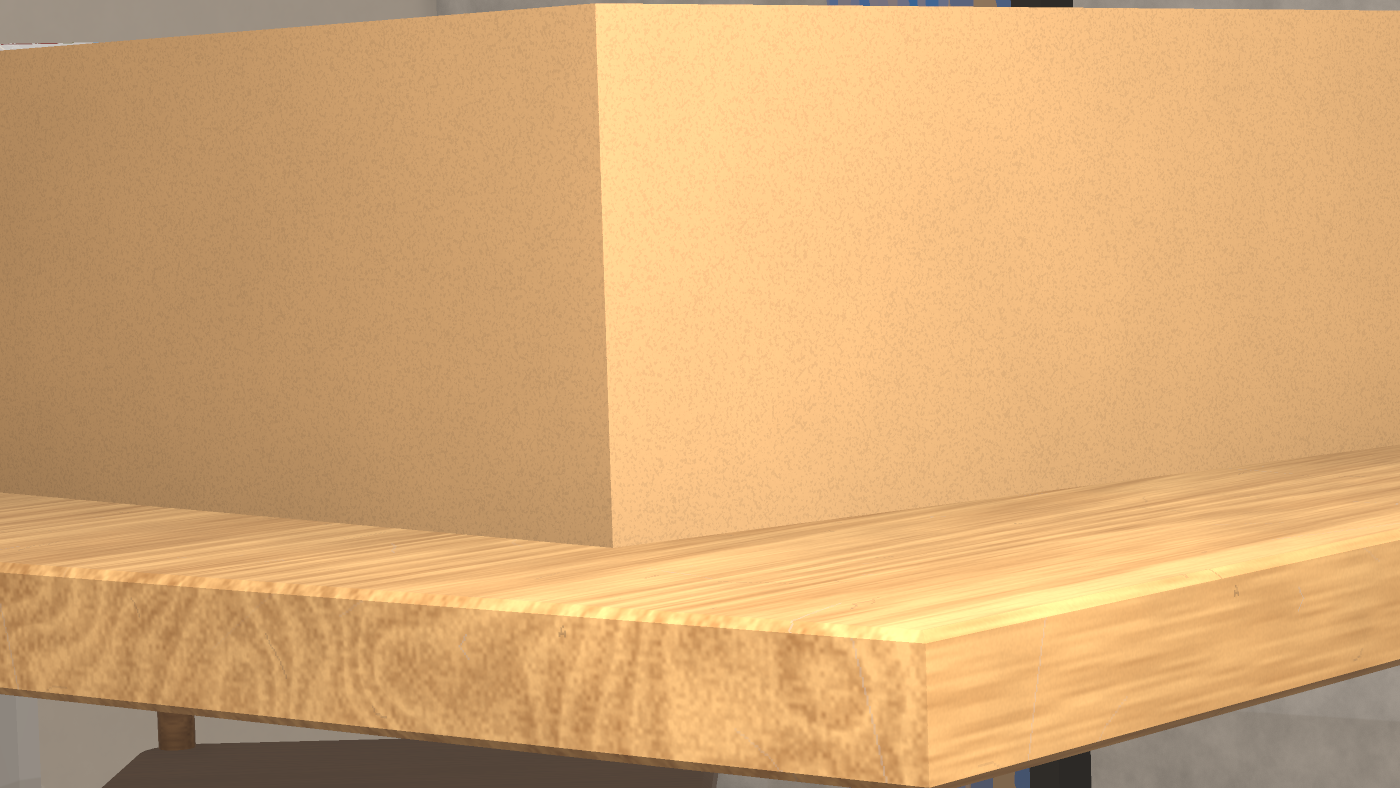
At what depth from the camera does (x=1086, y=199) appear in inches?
34.95

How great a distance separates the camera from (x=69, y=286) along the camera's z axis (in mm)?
934

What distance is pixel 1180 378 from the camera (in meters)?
0.915

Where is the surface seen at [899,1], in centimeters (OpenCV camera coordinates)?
(15.2, -29.9, 269.0)

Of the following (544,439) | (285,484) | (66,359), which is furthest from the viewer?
(66,359)

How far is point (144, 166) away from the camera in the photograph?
0.905m

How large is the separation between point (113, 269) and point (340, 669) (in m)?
0.228

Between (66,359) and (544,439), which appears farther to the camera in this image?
(66,359)

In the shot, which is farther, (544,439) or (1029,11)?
(1029,11)

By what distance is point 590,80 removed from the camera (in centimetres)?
77.7

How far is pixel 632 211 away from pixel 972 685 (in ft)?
0.595

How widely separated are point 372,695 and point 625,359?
0.107 meters

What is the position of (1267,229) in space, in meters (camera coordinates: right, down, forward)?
(0.151, -0.044, 0.938)

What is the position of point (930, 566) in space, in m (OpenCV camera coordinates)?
(0.048, 0.036, 0.729)

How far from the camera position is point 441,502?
0.825 m

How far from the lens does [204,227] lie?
887 mm

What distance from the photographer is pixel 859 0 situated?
2.714 metres

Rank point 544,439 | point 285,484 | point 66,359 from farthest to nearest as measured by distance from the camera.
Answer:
1. point 66,359
2. point 285,484
3. point 544,439

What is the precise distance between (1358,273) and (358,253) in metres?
0.289

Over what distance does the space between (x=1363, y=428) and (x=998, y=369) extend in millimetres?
150

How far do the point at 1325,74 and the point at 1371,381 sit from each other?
86mm

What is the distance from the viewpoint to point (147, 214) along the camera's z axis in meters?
0.905
